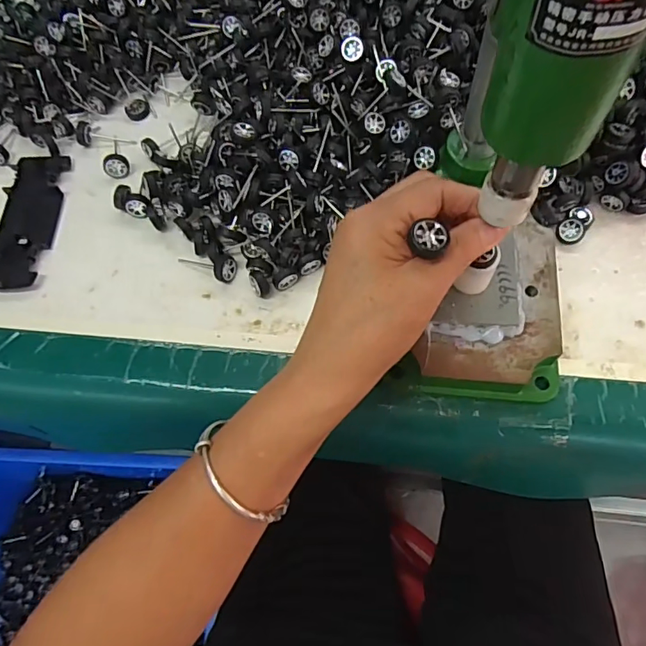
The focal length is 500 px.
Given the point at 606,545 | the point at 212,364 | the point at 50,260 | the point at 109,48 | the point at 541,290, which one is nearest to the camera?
the point at 541,290

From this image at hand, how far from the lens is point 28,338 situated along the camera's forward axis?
0.38 meters

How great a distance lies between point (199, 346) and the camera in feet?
1.20

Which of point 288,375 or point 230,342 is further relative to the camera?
point 230,342

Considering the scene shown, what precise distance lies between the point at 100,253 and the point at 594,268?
14.84 inches

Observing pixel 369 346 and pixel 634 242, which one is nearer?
pixel 369 346

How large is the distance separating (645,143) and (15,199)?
1.631 ft

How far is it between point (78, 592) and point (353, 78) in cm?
37.9

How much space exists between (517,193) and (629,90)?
0.23 meters

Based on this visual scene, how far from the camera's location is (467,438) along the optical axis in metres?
0.34

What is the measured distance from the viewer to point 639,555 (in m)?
0.99

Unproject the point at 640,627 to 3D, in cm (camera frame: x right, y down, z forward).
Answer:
(60.1, 57.4, 94.3)

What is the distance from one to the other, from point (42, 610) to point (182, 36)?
0.45 m

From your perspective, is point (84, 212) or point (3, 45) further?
point (3, 45)

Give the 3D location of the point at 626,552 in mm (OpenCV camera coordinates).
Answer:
(616, 464, 1007)

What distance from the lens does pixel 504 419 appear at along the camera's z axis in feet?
1.08

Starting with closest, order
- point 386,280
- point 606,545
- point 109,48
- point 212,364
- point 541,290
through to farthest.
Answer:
point 386,280, point 541,290, point 212,364, point 109,48, point 606,545

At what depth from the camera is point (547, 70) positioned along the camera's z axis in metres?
0.16

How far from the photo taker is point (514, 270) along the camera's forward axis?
32.6 cm

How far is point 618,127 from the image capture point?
0.35 metres

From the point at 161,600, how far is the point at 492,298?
248mm

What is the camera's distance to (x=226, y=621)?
47.0 cm

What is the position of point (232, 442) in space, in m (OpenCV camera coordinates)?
(-0.045, 0.060, 0.260)
